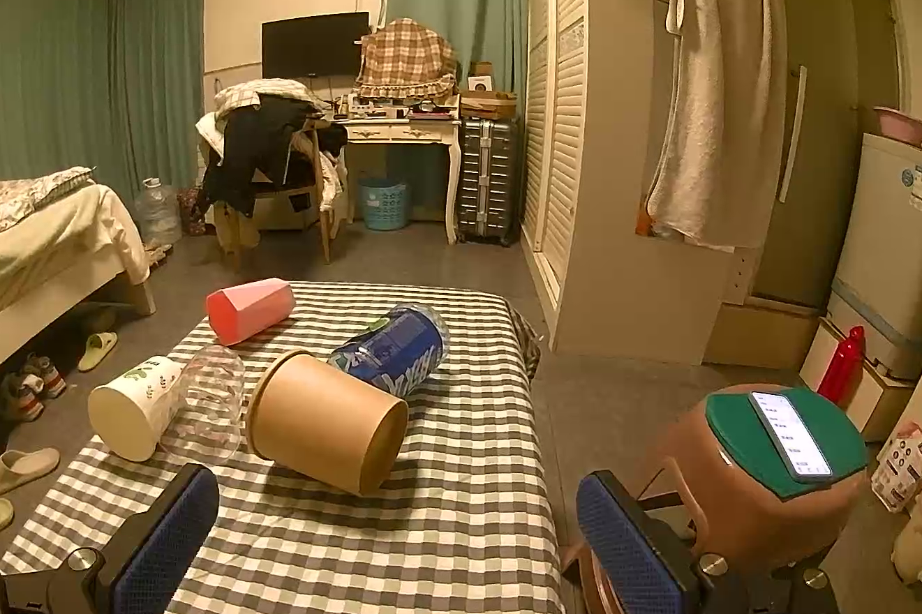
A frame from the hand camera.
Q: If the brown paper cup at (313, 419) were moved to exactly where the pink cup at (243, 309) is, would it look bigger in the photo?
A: no
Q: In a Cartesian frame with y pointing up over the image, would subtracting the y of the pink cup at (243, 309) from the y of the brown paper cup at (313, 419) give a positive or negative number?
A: negative
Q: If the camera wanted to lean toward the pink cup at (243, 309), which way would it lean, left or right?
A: left
